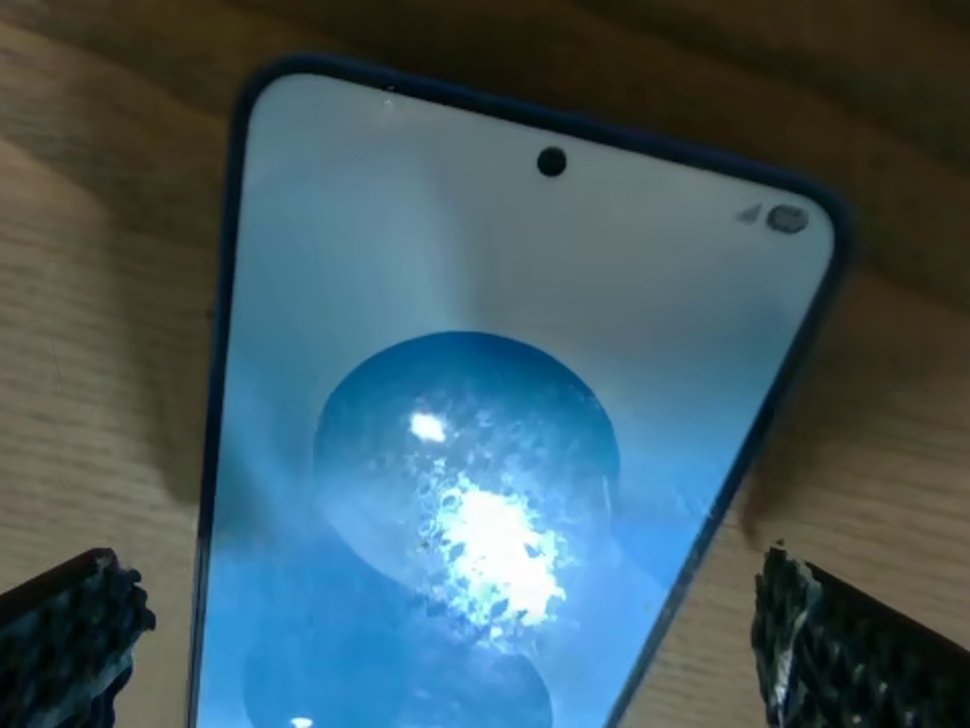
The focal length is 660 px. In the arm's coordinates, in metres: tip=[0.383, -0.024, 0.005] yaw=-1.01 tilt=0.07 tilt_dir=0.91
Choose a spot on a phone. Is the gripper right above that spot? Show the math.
Phone: at (488, 405)
Spot straight below the gripper: (447, 566)
Error right in the picture ≈ 0.006 m
Error up in the picture ≈ 0.028 m
Picture right, in the arm's axes = (cos(yaw), sin(yaw)) = (cos(-1.01), sin(-1.01)) = (0.532, -0.847)
Picture up, in the arm's axes = (-sin(yaw), cos(yaw)) = (0.847, 0.532)
Move = error right * picture right + error up * picture up = 0.006 * (0.532, -0.847) + 0.028 * (0.847, 0.532) = (0.027, 0.010) m
New position = tip + move = (0.383, -0.024) + (0.027, 0.010) = (0.410, -0.014) m
Length of the move = sqrt(0.027^2 + 0.010^2) = 0.029 m
Lined up (within 0.02 m)? 0.029 >= 0.02, so no
